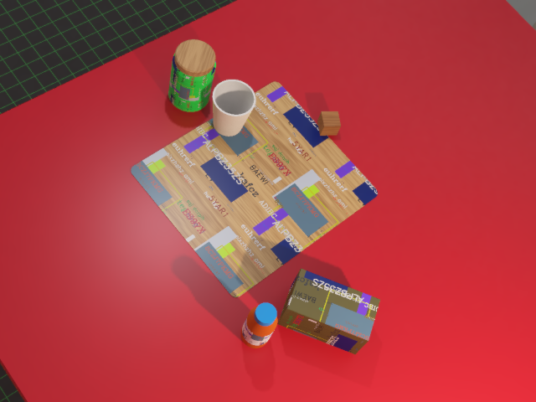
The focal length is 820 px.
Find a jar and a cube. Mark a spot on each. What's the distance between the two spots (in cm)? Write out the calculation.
Jar: at (192, 75), depth ≈ 127.2 cm
Cube: at (328, 123), depth ≈ 136.7 cm
Difference in the image plane ≈ 22.9 cm
Depth difference = 136.7 − 127.2 = 9.5 cm
Total distance = √(difference in the image plane² + depth difference²) = √(22.9² + 9.5²) = 24.8 cm
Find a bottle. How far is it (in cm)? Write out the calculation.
Location: (259, 325)
Opposite edges: (246, 318), (272, 331)
Size in the image = √((272 − 246)² + (331 − 318)²) = 29 px
True size ≈ 4.1 cm
Distance from the camera = focal length × true size / size in the image = 820 × 4.1 / 29 = 115.9 cm
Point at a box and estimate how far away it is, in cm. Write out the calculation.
Location: (329, 311)
Opposite edges: (288, 295), (371, 328)
Size in the image = √((371 − 288)² + (328 − 295)²) = 89 px
True size ≈ 12.8 cm
Distance from the camera = focal length × true size / size in the image = 820 × 12.8 / 89 = 117.9 cm
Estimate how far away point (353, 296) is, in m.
1.189
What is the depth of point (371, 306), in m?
1.187
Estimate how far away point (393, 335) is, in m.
1.250
